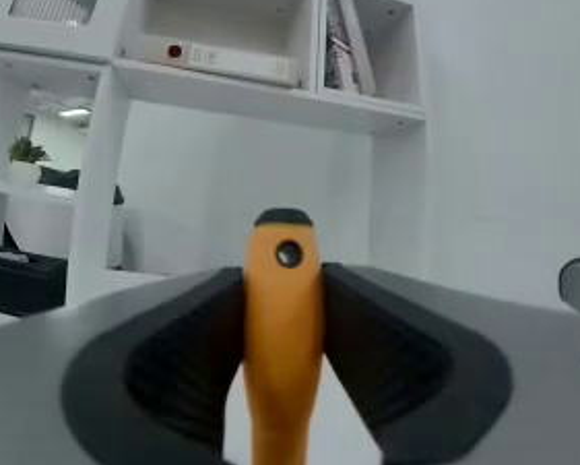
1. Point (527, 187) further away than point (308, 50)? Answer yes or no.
Yes
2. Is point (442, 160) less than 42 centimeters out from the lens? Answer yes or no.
No
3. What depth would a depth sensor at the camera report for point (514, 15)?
67.8 centimeters
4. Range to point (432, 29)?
80.1 centimeters
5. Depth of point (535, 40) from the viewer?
66.7 centimeters
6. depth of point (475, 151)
80.3 centimeters
